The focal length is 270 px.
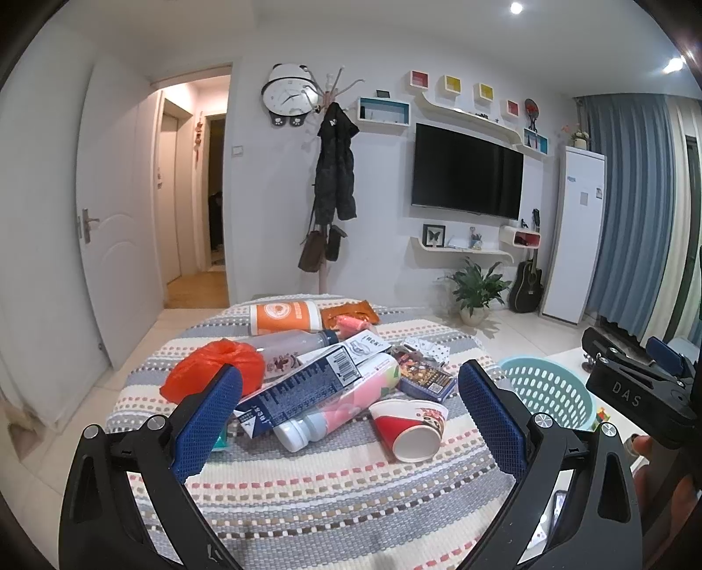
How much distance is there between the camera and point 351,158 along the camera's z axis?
1367mm

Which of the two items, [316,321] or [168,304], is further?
[168,304]

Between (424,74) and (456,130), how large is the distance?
0.517 metres

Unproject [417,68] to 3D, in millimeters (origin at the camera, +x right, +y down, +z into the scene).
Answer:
(505, -1691, 1498)

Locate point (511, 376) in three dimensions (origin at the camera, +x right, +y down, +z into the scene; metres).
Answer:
(0.386, 0.208, 0.541)

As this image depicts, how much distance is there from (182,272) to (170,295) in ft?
2.464

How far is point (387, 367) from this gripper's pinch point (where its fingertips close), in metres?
0.202

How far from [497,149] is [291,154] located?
1.632m

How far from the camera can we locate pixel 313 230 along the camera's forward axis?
1654mm

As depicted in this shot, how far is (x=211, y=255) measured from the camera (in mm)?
3263

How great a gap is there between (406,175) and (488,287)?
104.2 cm

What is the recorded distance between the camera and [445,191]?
184.3 centimetres

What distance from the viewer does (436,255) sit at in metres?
2.077

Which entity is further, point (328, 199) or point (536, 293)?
point (536, 293)

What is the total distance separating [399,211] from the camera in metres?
1.906

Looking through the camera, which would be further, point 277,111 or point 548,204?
point 548,204

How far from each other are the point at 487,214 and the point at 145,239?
9.321ft

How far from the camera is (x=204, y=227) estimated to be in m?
3.018

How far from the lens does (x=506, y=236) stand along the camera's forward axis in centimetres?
205.9

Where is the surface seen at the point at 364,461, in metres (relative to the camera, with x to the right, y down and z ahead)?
(0.014, 0.177, 0.239)

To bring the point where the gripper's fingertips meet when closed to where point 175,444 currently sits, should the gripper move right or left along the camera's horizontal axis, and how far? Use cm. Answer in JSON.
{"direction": "left", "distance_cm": 5.0}

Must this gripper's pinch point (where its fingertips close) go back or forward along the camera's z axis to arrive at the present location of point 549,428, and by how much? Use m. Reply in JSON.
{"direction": "back", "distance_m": 0.075}

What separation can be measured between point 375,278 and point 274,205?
92.3cm

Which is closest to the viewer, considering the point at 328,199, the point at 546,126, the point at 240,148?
the point at 328,199

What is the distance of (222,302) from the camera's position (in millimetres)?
2299

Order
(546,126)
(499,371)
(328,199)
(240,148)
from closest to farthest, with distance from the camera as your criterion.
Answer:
(499,371) < (328,199) < (240,148) < (546,126)

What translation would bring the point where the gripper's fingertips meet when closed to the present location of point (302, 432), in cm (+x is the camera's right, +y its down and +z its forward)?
(-4.6, 10.4, 10.3)
